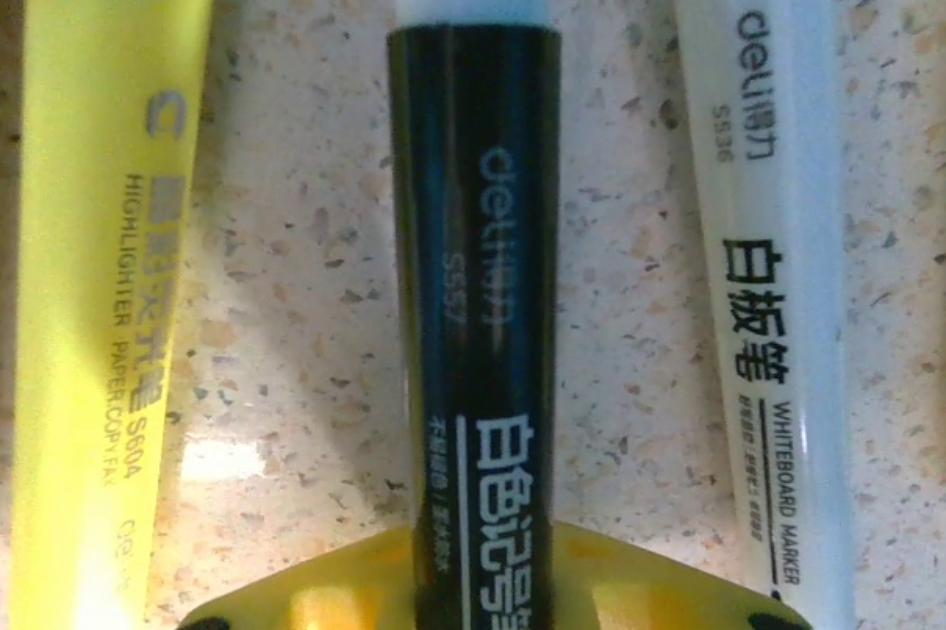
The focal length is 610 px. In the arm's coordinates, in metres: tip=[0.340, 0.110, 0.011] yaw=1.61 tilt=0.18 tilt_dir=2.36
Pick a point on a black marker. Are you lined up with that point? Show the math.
Black marker: at (474, 255)
Spot straight below the gripper: (483, 544)
Gap right in the image ≈ -0.004 m
Gap up in the image ≈ 0.052 m
Image right, in the arm's axes = (cos(yaw), sin(yaw)) = (cos(1.61), sin(1.61)) = (-0.039, 0.999)
Image up, in the arm's axes = (-sin(yaw), cos(yaw)) = (-0.999, -0.039)
Move = gap right * image right + gap up * image up = -0.004 * (-0.039, 0.999) + 0.052 * (-0.999, -0.039) = (-0.052, -0.006) m
New position = tip + move = (0.340, 0.110) + (-0.052, -0.006) = (0.288, 0.104) m
Distance to move = sqrt((-0.052)^2 + (-0.006)^2) = 0.052 m
Lined up (within 0.02 m)? 0.052 >= 0.02, so no
